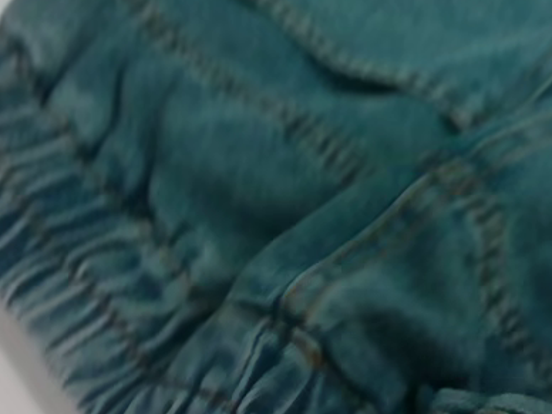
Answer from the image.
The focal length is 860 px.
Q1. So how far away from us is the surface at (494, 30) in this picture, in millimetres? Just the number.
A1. 317

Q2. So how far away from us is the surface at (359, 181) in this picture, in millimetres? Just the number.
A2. 255

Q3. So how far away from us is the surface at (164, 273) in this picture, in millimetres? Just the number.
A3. 242

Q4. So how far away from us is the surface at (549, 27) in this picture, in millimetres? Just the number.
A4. 312

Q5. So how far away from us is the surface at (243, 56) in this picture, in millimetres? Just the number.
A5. 291

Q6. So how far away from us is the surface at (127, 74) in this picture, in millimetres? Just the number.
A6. 275

